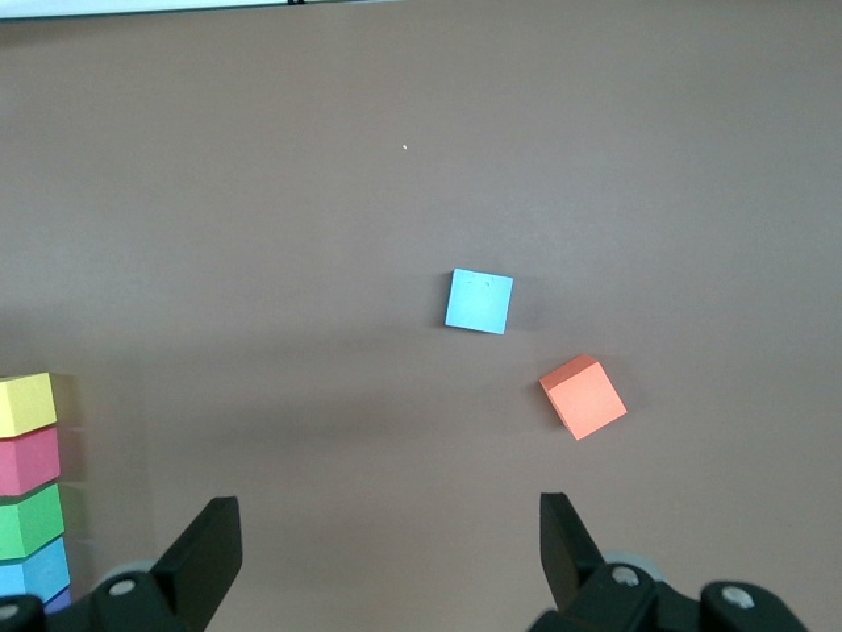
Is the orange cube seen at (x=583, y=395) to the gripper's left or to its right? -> right
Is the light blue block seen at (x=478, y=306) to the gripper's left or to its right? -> right
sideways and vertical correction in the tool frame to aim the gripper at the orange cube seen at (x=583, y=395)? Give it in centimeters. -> right 17.9 cm and down 6.3 cm
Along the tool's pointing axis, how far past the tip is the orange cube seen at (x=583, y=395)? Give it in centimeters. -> about 35.7 cm
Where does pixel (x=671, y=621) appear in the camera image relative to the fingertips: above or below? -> below
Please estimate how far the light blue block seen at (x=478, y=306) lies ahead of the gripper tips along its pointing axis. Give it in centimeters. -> about 36.7 cm
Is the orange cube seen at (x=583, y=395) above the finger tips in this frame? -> yes
